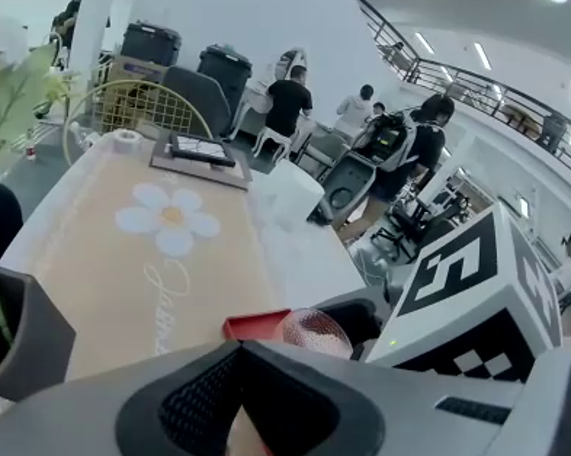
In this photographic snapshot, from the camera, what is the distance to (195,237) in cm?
32.7

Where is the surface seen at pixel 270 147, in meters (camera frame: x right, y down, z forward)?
(-0.181, -1.141, 3.010)

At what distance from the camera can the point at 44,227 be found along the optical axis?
0.595 feet

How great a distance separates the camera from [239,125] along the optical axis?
9.200ft

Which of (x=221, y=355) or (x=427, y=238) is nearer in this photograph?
(x=221, y=355)

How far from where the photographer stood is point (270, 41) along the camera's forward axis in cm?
243.6

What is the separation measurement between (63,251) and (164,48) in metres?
2.45

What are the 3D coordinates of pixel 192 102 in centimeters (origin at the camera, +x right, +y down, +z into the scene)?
(-44.2, -64.3, 94.9)

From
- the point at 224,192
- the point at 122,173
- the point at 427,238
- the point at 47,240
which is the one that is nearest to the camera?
the point at 47,240

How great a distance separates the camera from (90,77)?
4.289 feet

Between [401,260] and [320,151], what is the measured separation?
1.71 meters

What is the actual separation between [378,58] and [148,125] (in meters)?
4.35

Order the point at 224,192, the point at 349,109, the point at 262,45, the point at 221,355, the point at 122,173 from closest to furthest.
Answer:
1. the point at 221,355
2. the point at 122,173
3. the point at 224,192
4. the point at 262,45
5. the point at 349,109

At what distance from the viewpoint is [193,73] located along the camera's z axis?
0.86 meters

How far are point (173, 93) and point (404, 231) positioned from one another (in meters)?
3.00

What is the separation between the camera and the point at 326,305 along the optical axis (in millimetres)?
214

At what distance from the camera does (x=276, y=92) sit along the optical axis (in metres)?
2.50

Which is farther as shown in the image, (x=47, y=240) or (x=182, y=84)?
(x=182, y=84)

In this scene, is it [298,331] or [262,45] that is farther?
[262,45]

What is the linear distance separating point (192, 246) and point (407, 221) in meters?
3.05

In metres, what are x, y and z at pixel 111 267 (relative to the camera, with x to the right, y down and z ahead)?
(-0.210, 0.049, 0.211)

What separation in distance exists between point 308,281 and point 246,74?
2520 millimetres

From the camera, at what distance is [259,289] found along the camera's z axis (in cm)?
31.9
